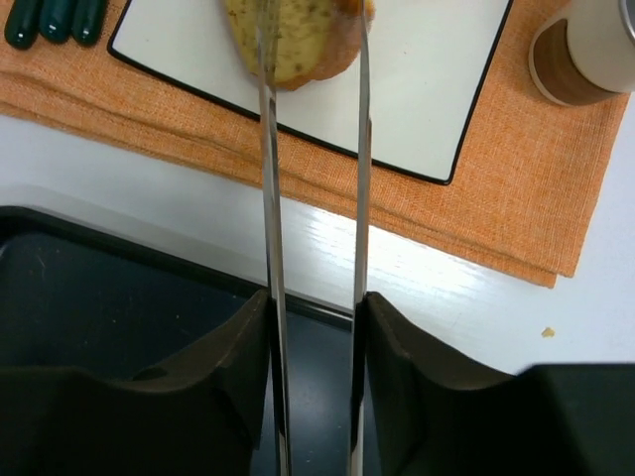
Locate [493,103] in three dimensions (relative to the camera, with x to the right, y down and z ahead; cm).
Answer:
(11.4, -9.4, 26.2)

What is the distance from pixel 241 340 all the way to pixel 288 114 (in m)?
0.172

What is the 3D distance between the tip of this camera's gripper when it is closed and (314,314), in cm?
11.6

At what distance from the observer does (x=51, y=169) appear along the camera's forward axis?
0.243 m

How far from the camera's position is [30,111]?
232 millimetres

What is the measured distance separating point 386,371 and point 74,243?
229 millimetres

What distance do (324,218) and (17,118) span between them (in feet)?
0.661

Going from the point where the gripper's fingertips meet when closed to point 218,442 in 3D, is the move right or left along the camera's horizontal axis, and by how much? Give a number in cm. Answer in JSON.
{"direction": "left", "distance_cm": 1.7}

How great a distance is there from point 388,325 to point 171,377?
58mm

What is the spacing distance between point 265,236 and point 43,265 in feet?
0.464

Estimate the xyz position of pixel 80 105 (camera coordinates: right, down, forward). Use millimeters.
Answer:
(-148, -83, 234)

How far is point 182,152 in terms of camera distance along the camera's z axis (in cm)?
24.1

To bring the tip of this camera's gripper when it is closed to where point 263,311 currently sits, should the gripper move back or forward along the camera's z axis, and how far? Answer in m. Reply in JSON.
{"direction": "back", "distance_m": 0.023}

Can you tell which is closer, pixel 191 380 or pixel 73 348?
pixel 191 380

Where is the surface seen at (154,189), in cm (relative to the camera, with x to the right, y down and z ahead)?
(-11.0, -3.4, 25.1)

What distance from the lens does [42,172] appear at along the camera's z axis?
24.3cm

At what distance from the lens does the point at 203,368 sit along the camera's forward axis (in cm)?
7.9

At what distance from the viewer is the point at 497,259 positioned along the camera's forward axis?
26.8 cm

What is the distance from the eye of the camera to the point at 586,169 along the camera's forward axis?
10.39 inches

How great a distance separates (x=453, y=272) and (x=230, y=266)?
6.08 inches

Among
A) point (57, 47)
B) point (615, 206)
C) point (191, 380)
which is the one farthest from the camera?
point (615, 206)

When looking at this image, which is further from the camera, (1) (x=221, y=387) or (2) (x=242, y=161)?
(2) (x=242, y=161)

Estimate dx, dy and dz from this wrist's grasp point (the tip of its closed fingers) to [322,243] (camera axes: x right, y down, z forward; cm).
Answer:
(0.2, -2.1, 11.6)

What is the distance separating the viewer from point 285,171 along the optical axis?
24.2 centimetres

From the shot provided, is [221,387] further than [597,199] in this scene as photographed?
No

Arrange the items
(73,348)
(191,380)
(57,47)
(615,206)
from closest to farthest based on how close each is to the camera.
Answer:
(191,380) → (57,47) → (73,348) → (615,206)

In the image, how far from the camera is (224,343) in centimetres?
9.4
